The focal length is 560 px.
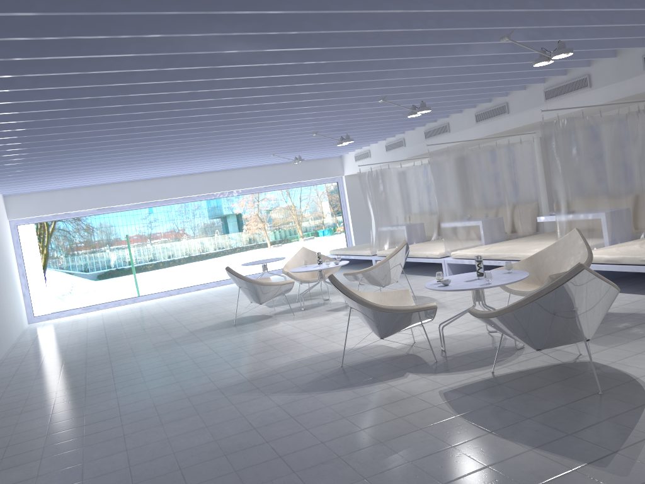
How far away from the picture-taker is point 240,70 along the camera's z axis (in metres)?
4.58

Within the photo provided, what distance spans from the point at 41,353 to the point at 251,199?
742 centimetres

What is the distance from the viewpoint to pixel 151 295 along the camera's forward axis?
453 inches

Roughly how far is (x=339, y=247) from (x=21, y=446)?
37.7 ft

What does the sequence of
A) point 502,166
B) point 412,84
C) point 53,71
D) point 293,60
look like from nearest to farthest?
1. point 53,71
2. point 293,60
3. point 412,84
4. point 502,166

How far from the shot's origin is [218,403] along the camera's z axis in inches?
161

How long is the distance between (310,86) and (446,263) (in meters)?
3.68

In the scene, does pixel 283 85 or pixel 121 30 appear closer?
pixel 121 30

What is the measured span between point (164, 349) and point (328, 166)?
24.5 ft

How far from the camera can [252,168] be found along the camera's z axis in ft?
40.1

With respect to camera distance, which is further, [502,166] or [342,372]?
[502,166]

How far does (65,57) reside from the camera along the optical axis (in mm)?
3460

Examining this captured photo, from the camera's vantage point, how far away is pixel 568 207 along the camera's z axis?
6.11 metres

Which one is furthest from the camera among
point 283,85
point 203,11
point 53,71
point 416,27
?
point 283,85

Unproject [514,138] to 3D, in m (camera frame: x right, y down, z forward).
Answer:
(3.18, -1.72, 9.25)

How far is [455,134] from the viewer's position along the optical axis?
905 centimetres

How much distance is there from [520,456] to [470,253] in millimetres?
5199

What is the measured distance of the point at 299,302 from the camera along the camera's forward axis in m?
8.15

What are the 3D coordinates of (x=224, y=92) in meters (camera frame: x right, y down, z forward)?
(-0.92, -1.40, 5.24)

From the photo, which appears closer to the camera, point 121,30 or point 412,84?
point 121,30

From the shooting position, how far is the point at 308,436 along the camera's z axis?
3231 mm

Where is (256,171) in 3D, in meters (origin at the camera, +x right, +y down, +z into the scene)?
(-1.46, -1.54, 12.25)

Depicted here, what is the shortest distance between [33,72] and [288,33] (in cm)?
170
